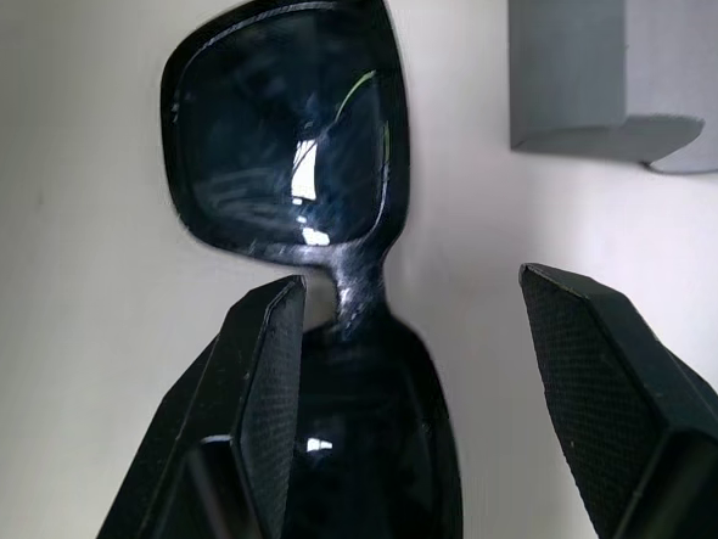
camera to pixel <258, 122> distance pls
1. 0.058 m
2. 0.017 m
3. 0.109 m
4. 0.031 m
3. 0.109 m
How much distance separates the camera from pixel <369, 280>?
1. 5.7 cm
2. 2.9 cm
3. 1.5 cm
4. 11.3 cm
4. 11.3 cm
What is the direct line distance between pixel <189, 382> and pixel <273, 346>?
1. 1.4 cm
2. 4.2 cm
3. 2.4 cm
1. 1.4 cm
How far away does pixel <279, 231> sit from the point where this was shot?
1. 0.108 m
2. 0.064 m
1. 0.108 m
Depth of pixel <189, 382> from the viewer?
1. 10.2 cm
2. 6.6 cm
2. 6.6 cm
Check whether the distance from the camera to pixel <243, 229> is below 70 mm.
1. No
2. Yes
1. No
